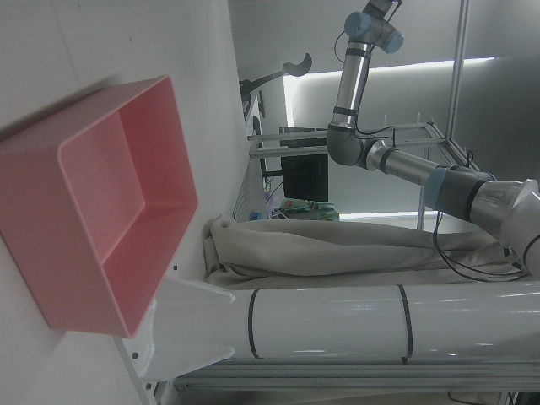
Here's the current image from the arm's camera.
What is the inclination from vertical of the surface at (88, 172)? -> About 90 deg
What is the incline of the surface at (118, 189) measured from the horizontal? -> About 0 deg
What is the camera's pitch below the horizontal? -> About 7 deg
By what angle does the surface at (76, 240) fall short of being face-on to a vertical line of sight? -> About 88 deg
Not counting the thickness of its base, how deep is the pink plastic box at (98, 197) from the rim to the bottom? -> About 9.7 centimetres
